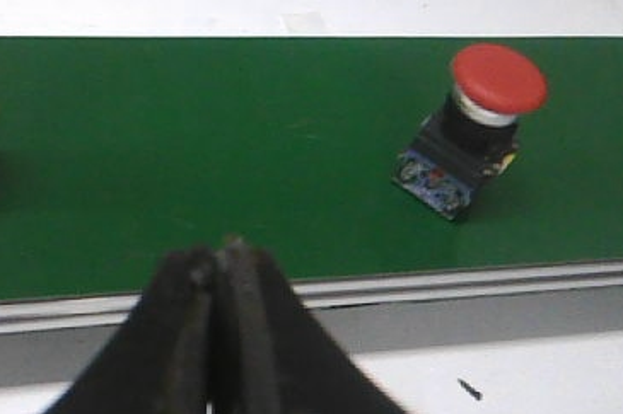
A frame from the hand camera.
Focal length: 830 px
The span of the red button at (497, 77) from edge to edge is 0.038 metres.
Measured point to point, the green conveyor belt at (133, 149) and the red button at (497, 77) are 0.157 metres apart.
